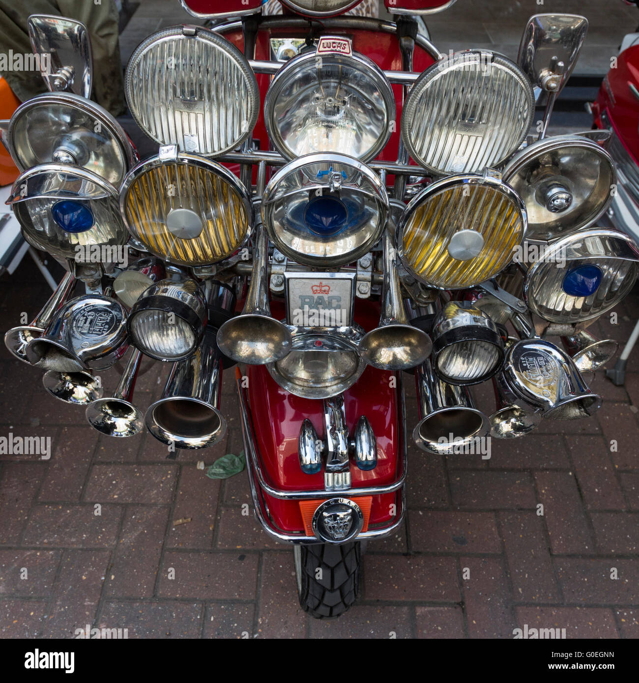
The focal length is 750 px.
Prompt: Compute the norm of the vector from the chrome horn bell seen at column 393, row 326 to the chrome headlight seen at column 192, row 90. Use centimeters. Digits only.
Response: 39.5

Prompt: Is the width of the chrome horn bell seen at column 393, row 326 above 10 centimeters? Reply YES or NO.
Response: NO

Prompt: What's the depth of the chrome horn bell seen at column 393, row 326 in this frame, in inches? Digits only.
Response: 36.3

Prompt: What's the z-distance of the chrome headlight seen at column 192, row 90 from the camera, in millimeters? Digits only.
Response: 958

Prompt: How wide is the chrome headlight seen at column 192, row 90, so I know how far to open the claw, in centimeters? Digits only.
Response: 17.9

